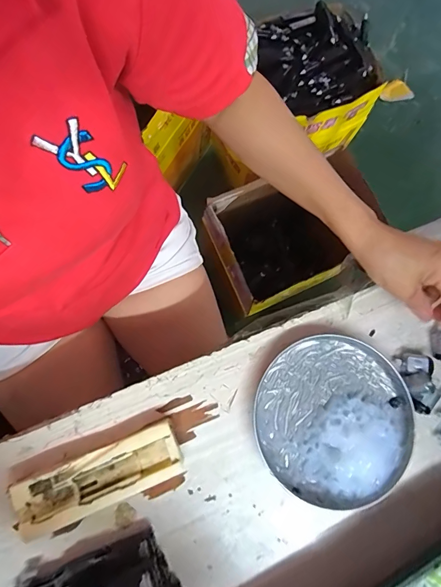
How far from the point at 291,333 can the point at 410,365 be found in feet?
0.38

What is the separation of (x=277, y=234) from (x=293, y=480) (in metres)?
0.76

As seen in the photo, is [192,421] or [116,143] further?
[192,421]

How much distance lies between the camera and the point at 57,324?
420mm

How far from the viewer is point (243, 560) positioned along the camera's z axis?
34.6cm

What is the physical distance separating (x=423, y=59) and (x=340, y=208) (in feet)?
4.34

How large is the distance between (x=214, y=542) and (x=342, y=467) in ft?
0.43

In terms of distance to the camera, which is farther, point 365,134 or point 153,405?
point 365,134

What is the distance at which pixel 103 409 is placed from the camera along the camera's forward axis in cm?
35.4

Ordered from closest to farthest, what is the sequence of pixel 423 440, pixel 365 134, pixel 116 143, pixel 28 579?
pixel 116 143, pixel 28 579, pixel 423 440, pixel 365 134

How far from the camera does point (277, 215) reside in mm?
1032

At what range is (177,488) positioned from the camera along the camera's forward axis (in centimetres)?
34.9

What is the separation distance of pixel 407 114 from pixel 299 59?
70.8 cm

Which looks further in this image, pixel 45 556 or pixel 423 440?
pixel 423 440

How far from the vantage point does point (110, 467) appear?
0.34 metres

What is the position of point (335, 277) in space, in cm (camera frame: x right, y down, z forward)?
(20.0, -3.1, 64.0)

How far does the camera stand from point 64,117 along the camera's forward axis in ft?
0.62

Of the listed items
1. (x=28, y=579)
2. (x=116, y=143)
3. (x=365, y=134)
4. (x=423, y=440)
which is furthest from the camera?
(x=365, y=134)

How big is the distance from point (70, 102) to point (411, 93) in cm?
136.7

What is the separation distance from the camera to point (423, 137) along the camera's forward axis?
1.21m

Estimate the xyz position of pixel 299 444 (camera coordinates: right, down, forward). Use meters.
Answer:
(0.073, 0.138, 0.358)

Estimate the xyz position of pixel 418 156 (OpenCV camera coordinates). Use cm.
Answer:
(69.0, -48.1, 124.4)

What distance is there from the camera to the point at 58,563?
0.33 m
